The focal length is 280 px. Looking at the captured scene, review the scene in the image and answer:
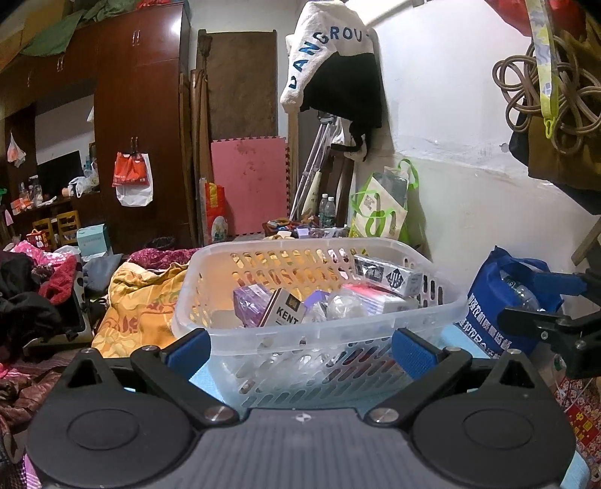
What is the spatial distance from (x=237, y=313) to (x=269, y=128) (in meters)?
2.655

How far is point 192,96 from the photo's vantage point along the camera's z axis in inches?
80.26

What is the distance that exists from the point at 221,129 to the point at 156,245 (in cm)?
124.3

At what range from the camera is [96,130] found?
1629 millimetres

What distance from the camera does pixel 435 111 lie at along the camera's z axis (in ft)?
2.666

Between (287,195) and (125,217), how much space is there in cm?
155.7

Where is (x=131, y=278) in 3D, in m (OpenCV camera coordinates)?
(-0.691, 0.045, 0.993)

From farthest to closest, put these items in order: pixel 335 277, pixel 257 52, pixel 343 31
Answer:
1. pixel 257 52
2. pixel 343 31
3. pixel 335 277

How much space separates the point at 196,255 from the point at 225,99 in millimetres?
2578

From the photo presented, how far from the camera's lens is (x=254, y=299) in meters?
0.294

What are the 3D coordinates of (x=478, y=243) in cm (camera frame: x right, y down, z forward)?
(55.6, -7.6, 75.1)

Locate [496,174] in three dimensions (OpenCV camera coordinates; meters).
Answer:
(0.562, -0.267, 0.632)

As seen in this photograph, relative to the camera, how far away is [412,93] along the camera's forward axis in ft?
2.966

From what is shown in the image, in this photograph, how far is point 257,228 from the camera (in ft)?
9.126

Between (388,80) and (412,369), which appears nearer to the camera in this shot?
(412,369)

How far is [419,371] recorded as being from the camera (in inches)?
4.27

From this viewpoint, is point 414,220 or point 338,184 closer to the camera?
point 414,220

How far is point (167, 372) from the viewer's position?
3.07 inches

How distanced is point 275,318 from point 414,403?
8.11 inches

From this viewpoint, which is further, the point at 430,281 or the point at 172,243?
the point at 172,243

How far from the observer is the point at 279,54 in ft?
7.166

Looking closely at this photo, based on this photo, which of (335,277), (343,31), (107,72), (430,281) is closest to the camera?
(430,281)

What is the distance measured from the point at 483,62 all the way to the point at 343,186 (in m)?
1.069
